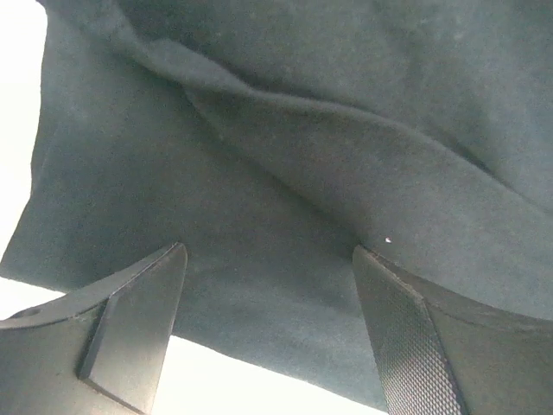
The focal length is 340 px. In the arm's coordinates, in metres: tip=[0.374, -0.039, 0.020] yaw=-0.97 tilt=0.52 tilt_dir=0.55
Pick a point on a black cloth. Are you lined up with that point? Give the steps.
Black cloth: pixel (271, 134)
Where the gripper would land: (266, 246)
Error right in the image: about 0.003 m
Error up in the image: about 0.050 m
Image right, in the arm's axes = (cos(yaw), sin(yaw)) = (cos(-0.97), sin(-0.97)) = (0.565, -0.825)
Image up, in the arm's axes = (-sin(yaw), cos(yaw)) = (0.825, 0.565)
Move = error right * image right + error up * image up = 0.003 * (0.565, -0.825) + 0.050 * (0.825, 0.565) = (0.043, 0.026) m
Target = tip + move = (0.374, -0.039) + (0.043, 0.026) = (0.417, -0.013) m
Length of the move = sqrt(0.043^2 + 0.026^2) = 0.050 m
Lined up (within 0.02 m)? 0.050 >= 0.02, so no
